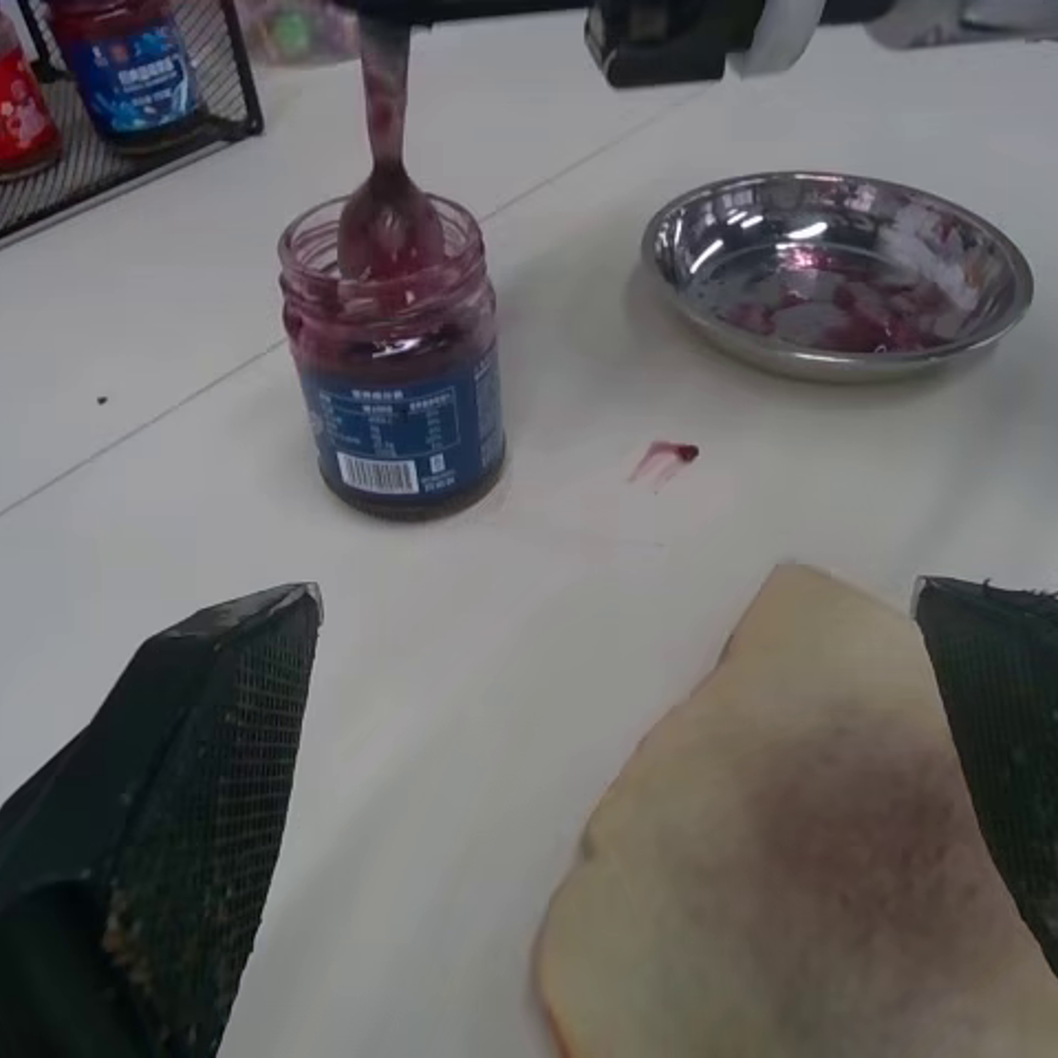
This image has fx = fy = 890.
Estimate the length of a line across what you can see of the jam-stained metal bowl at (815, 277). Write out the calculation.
Actual size ≈ 13.3 cm
Edge pixels: (660, 277), (1032, 277)
Apparent size = 1032 - 660 = 372 px
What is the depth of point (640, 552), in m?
0.257
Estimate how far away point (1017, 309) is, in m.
0.301
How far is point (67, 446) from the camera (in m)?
0.298
